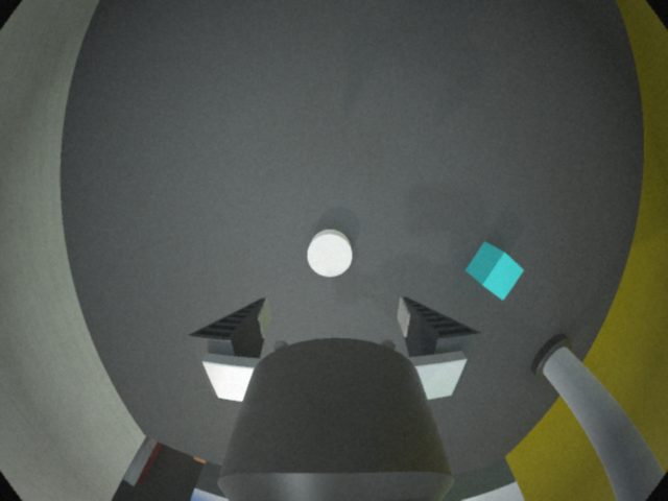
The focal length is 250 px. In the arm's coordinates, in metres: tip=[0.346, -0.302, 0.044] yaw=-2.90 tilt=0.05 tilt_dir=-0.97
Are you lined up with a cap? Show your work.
Cap: at (330, 253)
Spot straight below the gripper: (335, 256)
Error right in the image ≈ -0.004 m
Error up in the image ≈ 0.003 m
Image right, in the arm's axes = (cos(yaw), sin(yaw)) = (cos(-2.90), sin(-2.90)) = (-0.971, -0.239)
Image up, in the arm's axes = (-sin(yaw), cos(yaw)) = (0.239, -0.971)
Move = error right × image right + error up × image up = -0.004 × (-0.971, -0.239) + 0.003 × (0.239, -0.971) = (0.005, -0.002) m
Goal = tip + move = (0.346, -0.302) + (0.005, -0.002) = (0.351, -0.304) m
Distance to move = √(0.005² + (-0.002)²) = 0.005 m
Lined up (within 0.02 m)? 0.005 < 0.02, so yes
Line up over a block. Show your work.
Block: at (495, 269)
Spot straight below the gripper: (335, 256)
Error right in the image ≈ 0.156 m
Error up in the image ≈ -0.010 m
Image right, in the arm's axes = (cos(yaw), sin(yaw)) = (cos(-2.90), sin(-2.90)) = (-0.971, -0.239)
Image up, in the arm's axes = (-sin(yaw), cos(yaw)) = (0.239, -0.971)
Move = error right × image right + error up × image up = 0.156 × (-0.971, -0.239) + (-0.010) × (0.239, -0.971) = (-0.154, -0.028) m
Goal = tip + move = (0.346, -0.302) + (-0.154, -0.028) = (0.192, -0.330) m
Distance to move = √((-0.154)² + (-0.028)²) = 0.157 m
Lined up to begin with (within 0.02 m)? 0.157 ≥ 0.02, so no
